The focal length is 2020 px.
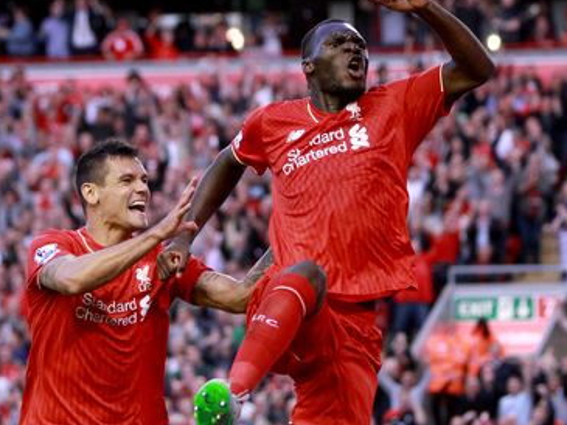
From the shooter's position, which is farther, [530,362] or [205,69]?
[205,69]

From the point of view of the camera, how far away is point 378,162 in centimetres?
886

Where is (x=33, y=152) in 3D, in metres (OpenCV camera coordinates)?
(-3.10, -0.74, 25.08)

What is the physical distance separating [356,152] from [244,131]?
2.08 ft

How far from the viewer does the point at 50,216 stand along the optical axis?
23063 millimetres

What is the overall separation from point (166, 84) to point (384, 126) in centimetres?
1917

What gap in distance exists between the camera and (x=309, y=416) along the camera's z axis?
8984 mm

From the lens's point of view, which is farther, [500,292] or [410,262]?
[500,292]

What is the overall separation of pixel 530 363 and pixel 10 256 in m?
6.64

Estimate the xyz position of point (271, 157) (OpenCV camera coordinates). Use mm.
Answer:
(-56, -248, 9124)

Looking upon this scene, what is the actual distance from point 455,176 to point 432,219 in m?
0.60

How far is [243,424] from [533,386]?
8.76 feet

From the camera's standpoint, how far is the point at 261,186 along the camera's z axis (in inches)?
900

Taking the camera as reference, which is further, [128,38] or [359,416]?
[128,38]

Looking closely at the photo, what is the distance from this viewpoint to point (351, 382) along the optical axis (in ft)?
29.4

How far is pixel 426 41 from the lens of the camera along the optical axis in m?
27.3

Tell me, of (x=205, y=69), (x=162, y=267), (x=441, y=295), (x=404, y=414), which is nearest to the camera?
(x=162, y=267)

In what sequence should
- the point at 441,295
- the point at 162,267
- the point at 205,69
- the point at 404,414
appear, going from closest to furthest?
1. the point at 162,267
2. the point at 404,414
3. the point at 441,295
4. the point at 205,69

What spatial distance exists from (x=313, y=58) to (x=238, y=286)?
1062 millimetres

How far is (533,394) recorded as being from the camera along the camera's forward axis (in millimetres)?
18379

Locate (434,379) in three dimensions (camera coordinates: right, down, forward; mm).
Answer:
(1486, 1646, 19926)

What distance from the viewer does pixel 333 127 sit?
8.97m

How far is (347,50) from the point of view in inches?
349
